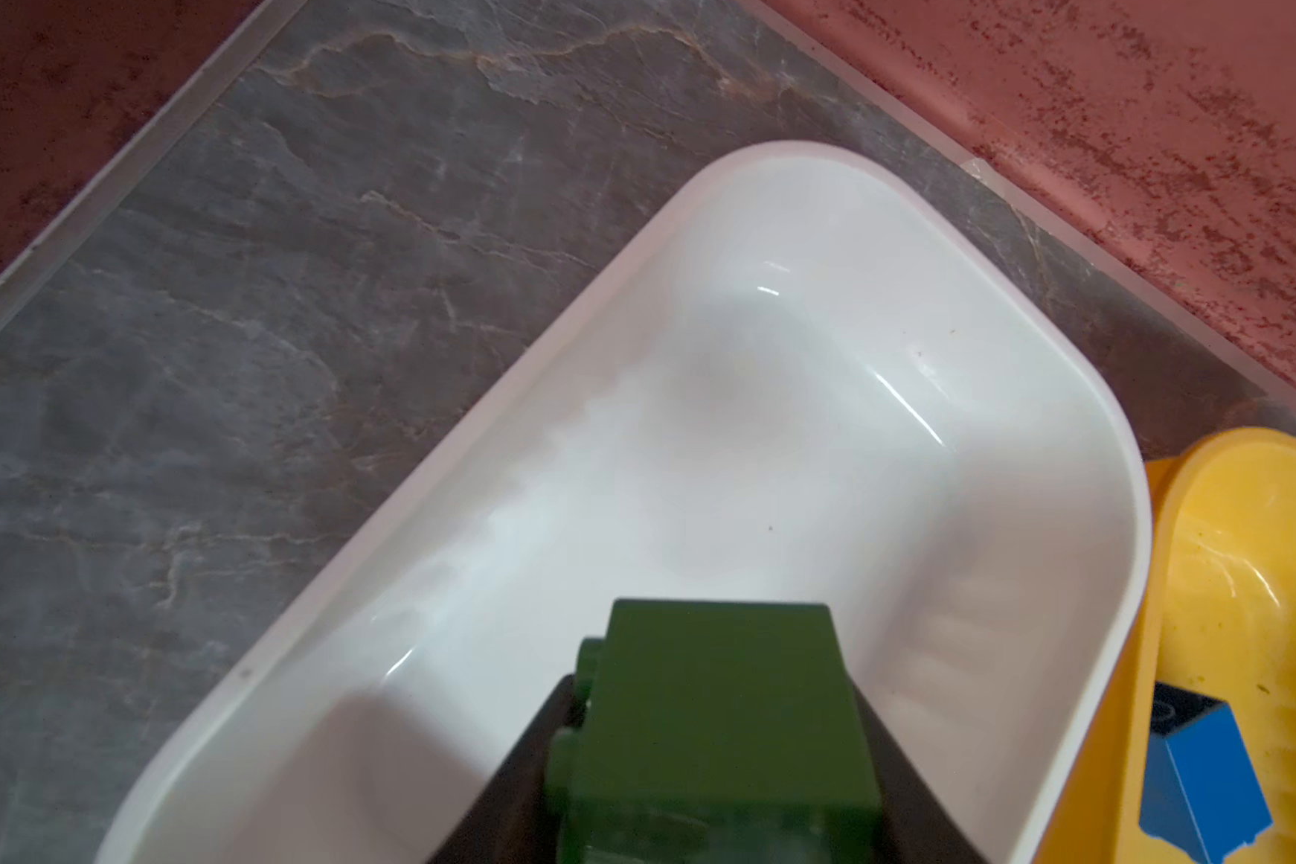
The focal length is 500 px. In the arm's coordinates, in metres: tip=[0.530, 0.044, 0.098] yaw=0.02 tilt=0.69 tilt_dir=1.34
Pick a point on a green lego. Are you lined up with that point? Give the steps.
Green lego: at (672, 738)
Going straight down, the gripper lands at: (700, 704)
Offset right in the picture ~ -0.010 m
Offset up in the picture ~ 0.005 m, after correcting for the viewing angle (in raw pixels, the point is below the landing spot)
Picture right, in the arm's axes = (cos(yaw), sin(yaw)) = (cos(0.02), sin(0.02)) = (1.000, 0.020)
Picture up, in the arm's axes = (-sin(yaw), cos(yaw)) = (-0.020, 1.000)
Move = offset right * picture right + offset up * picture up = -0.010 * (1.000, 0.020) + 0.005 * (-0.020, 1.000) = (-0.010, 0.005) m
New position = tip + move = (0.530, 0.044) + (-0.010, 0.005) = (0.520, 0.049) m
Length of the move = sqrt((-0.010)**2 + 0.005**2) = 0.011 m
Lined up (within 0.02 m)? 0.011 < 0.02, so yes
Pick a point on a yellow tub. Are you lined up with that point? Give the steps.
Yellow tub: at (1282, 608)
Going straight down, the gripper lands at: (700, 704)
Offset right in the picture ~ 0.278 m
Offset up in the picture ~ -0.004 m
Picture right, in the arm's axes = (cos(yaw), sin(yaw)) = (cos(0.02), sin(0.02)) = (1.000, 0.020)
Picture up, in the arm's axes = (-sin(yaw), cos(yaw)) = (-0.020, 1.000)
Move = offset right * picture right + offset up * picture up = 0.278 * (1.000, 0.020) + (-0.004) * (-0.020, 1.000) = (0.278, 0.002) m
New position = tip + move = (0.530, 0.044) + (0.278, 0.002) = (0.808, 0.046) m
Length of the move = sqrt(0.278**2 + 0.002**2) = 0.278 m
Lined up (within 0.02 m)? 0.278 >= 0.02, so no
